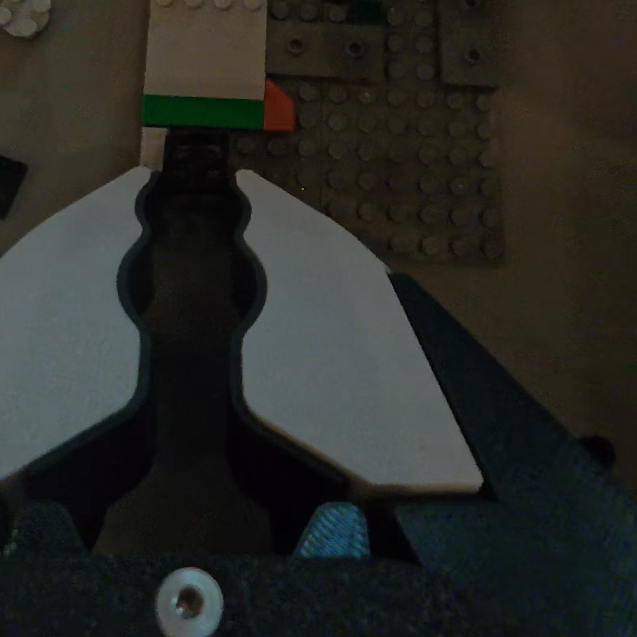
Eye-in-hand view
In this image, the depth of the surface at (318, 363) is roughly 0.082 metres.
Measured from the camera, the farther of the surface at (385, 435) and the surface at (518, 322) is the surface at (518, 322).
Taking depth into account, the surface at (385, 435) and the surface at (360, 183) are 0.092 metres apart.
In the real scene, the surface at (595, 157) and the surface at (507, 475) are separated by 0.128 metres, point to point.
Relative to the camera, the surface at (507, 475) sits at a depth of 0.074 metres.
